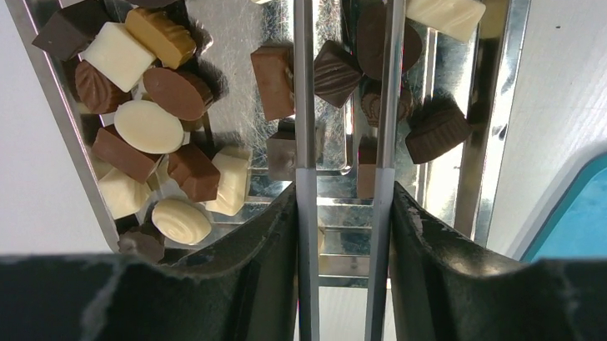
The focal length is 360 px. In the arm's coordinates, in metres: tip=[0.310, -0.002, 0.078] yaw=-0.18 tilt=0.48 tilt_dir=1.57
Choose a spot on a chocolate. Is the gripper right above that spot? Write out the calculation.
Chocolate: at (70, 30)
Going straight down, the gripper lands at: (357, 129)
Gap right in the picture ~ -0.136 m
Gap up in the picture ~ 0.059 m
Picture right, in the arm's axes = (cos(yaw), sin(yaw)) = (cos(-0.18), sin(-0.18)) = (0.984, -0.179)
Picture up, in the arm's axes = (-sin(yaw), cos(yaw)) = (0.179, 0.984)
Move = gap right * picture right + gap up * picture up = -0.136 * (0.984, -0.179) + 0.059 * (0.179, 0.984) = (-0.123, 0.082) m
Goal = tip + move = (0.310, -0.002) + (-0.123, 0.082) = (0.187, 0.080) m
Distance to move = sqrt((-0.123)**2 + 0.082**2) = 0.148 m
Lined up (within 0.02 m)? 0.148 >= 0.02, so no
